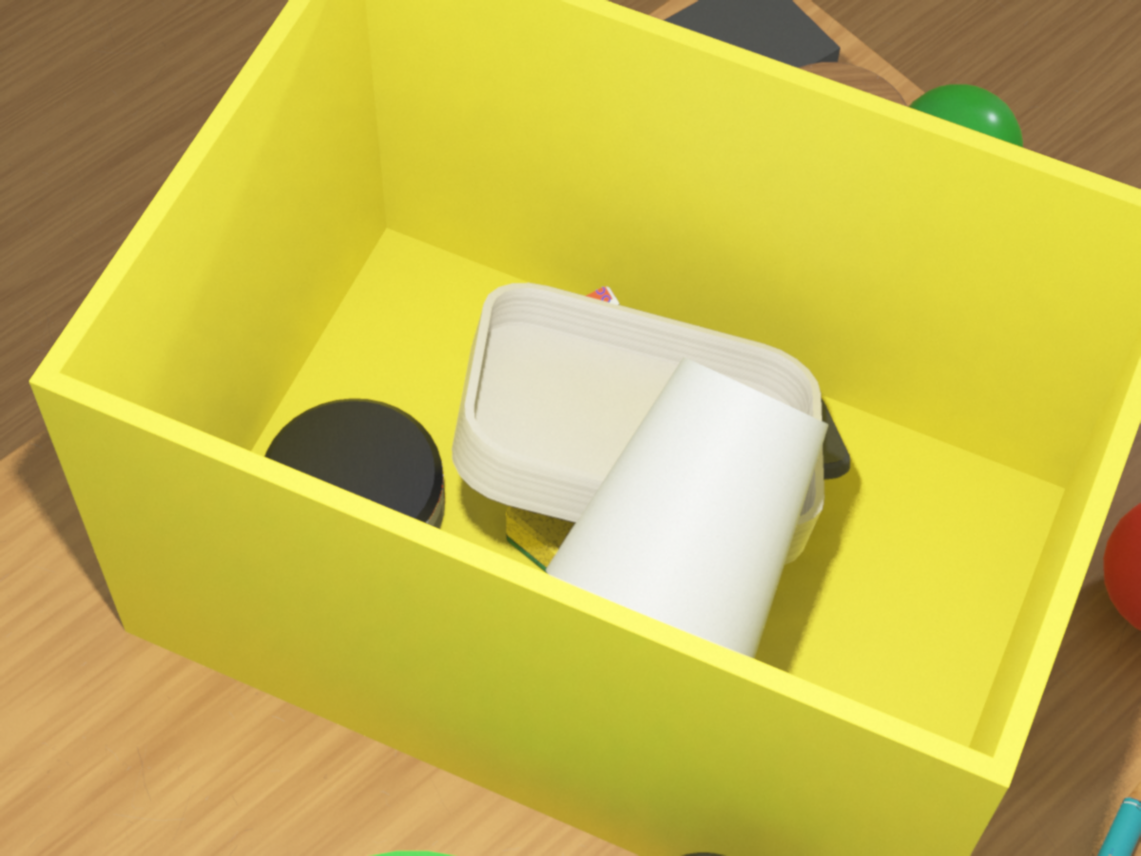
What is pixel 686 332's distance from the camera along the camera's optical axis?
3.143 ft

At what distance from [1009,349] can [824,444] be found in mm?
92

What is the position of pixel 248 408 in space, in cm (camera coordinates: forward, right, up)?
(98.7, -15.1, 0.9)

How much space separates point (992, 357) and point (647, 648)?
290 millimetres

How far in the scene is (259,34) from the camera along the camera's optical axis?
6.831ft

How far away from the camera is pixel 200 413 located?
0.930 metres

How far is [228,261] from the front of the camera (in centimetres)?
89.5

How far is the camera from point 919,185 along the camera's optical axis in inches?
34.44

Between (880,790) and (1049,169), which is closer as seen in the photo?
(880,790)

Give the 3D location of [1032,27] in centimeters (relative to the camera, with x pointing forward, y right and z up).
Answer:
(210.8, 46.3, 40.2)

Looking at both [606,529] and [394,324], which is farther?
[394,324]

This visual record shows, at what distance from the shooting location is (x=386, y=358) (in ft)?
3.415

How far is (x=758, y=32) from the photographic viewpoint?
1035 millimetres

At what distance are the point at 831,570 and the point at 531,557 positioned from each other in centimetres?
14.1

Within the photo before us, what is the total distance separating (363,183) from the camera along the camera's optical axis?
1021mm

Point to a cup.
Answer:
(699,509)

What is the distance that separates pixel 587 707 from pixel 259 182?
0.880ft

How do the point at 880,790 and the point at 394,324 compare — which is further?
the point at 394,324
